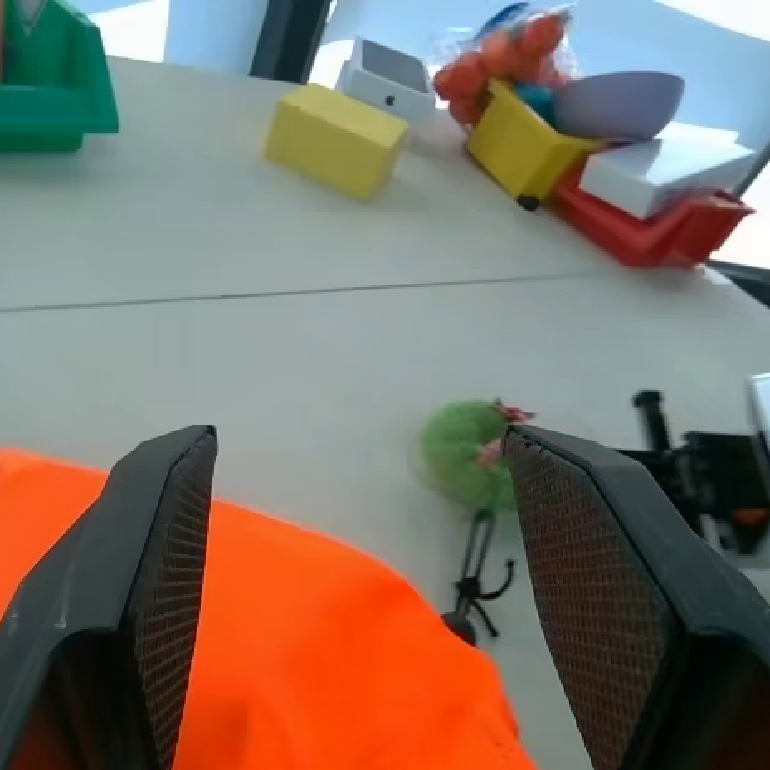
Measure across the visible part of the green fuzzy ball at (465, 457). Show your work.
True size ≈ 5.2 cm
Edges: (460, 401), (470, 507)
Size in the image = √((470 - 460)² + (507 - 401)²) = 106 px
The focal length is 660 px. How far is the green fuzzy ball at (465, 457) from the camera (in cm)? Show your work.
Depth = focal length × true size / size in the image = 660 × 5.2 / 106 = 32.4 cm
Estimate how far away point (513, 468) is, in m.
0.103
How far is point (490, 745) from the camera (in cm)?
18.8
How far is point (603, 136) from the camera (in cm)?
69.5
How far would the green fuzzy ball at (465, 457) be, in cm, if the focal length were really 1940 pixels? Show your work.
Depth = focal length × true size / size in the image = 1940 × 5.2 / 106 = 95.2 cm
